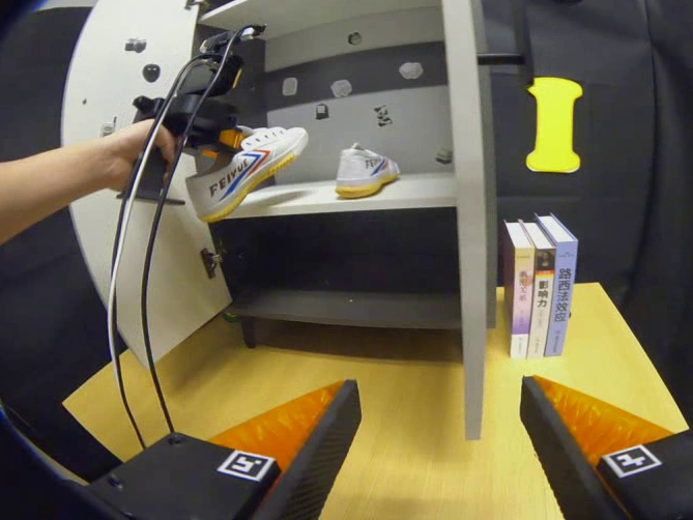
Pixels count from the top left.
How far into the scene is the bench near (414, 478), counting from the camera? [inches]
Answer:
13.0 in
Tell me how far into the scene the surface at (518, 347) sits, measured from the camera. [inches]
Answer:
19.7 in
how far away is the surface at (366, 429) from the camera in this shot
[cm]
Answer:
43.2 cm
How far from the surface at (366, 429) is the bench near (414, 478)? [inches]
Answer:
4.6 in
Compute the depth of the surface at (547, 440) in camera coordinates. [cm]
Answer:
8.5 cm
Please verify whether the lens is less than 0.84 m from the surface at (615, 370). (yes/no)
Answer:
yes
